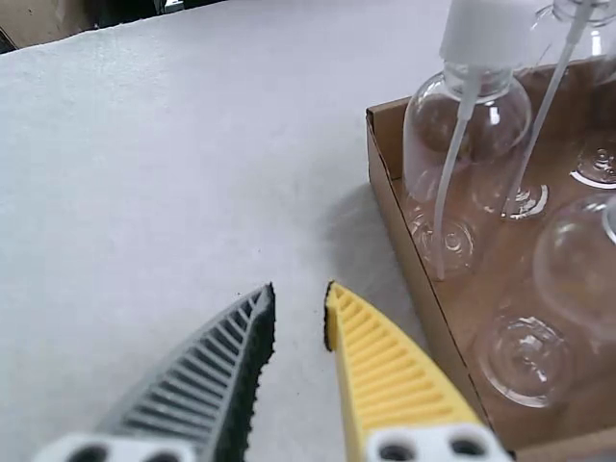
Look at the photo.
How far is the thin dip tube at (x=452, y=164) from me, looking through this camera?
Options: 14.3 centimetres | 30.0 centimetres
14.3 centimetres

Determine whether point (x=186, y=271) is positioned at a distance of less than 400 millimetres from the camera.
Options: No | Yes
Yes

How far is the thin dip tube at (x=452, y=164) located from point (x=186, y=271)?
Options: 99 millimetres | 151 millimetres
151 millimetres

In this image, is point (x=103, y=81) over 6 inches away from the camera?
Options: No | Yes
Yes

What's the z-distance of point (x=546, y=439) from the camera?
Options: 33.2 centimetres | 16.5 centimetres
16.5 centimetres

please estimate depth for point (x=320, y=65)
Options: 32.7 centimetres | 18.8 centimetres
32.7 centimetres

